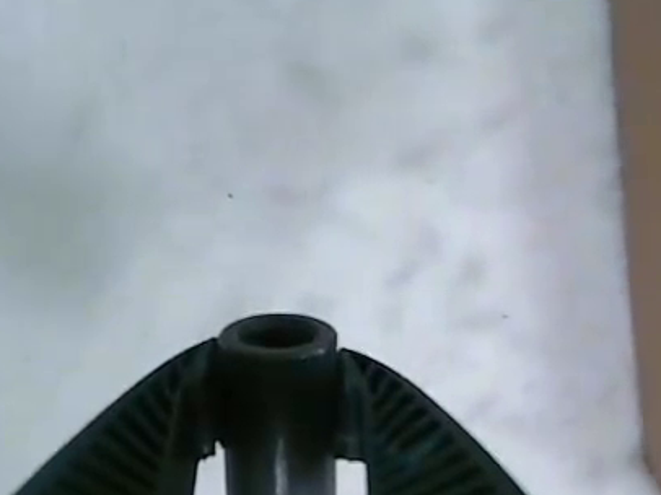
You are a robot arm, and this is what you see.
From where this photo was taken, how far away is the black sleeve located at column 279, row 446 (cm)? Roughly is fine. 12
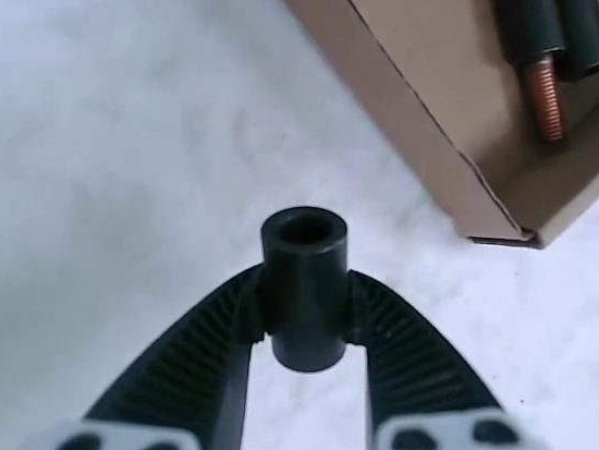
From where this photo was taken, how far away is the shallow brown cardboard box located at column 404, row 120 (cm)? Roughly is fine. 16
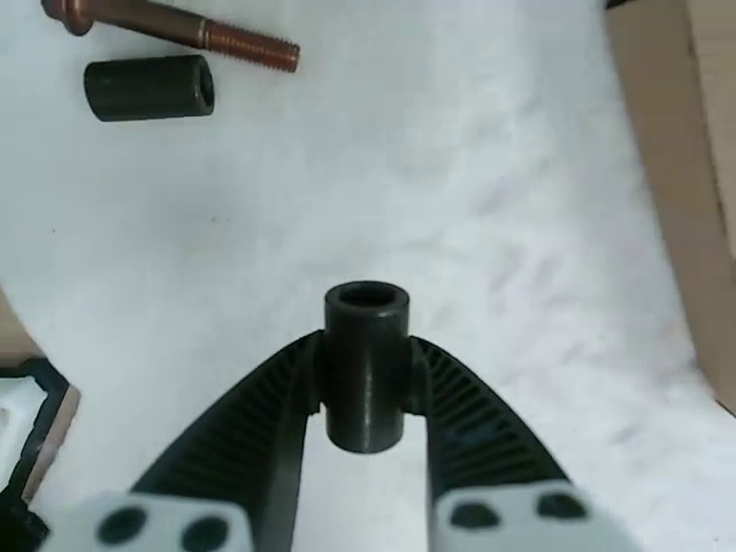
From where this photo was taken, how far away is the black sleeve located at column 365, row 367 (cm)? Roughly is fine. 12
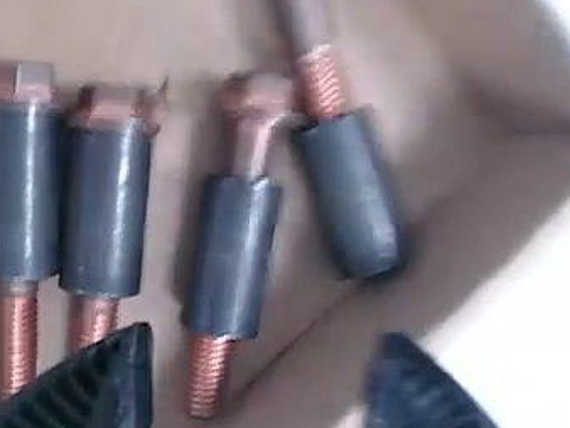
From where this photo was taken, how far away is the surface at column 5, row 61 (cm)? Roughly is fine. 16
